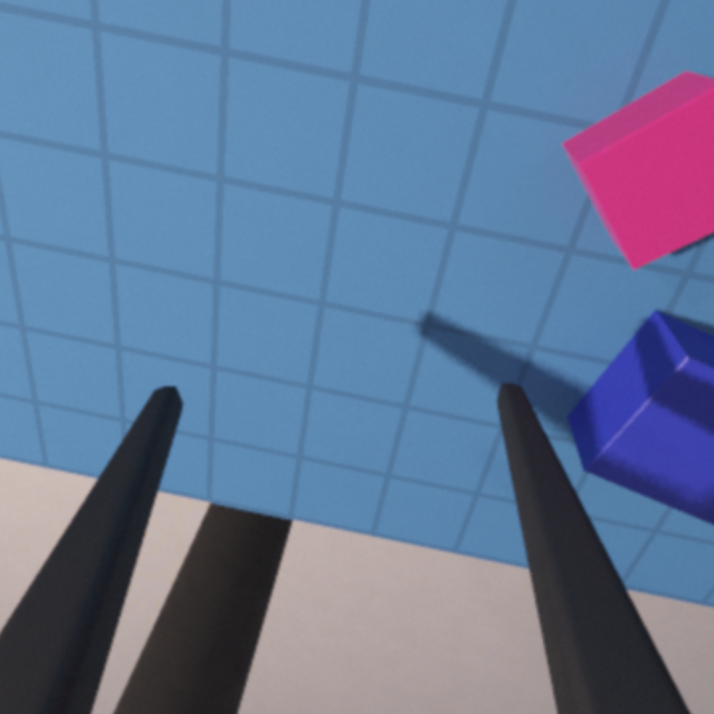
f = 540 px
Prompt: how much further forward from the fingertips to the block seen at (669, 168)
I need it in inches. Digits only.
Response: 1.8

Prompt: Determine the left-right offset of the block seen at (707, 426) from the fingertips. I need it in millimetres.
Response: right 118

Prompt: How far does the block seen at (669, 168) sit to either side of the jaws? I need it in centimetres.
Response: right 8.8

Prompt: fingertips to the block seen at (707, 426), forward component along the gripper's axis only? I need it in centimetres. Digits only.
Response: 1.6

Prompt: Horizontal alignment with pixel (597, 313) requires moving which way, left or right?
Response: right

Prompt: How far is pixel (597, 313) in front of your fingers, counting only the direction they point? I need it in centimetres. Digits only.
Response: 5.4

